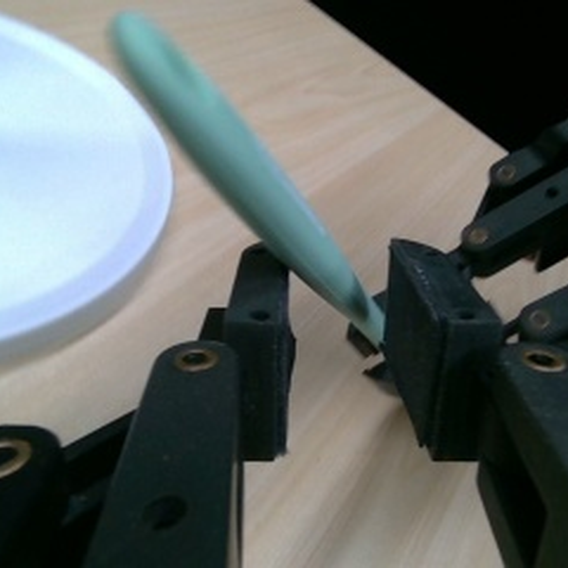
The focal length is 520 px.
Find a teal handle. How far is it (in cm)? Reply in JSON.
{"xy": [216, 138], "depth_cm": 8.0}
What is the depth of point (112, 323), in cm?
19.9
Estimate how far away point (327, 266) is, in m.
0.101
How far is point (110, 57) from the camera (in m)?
0.304
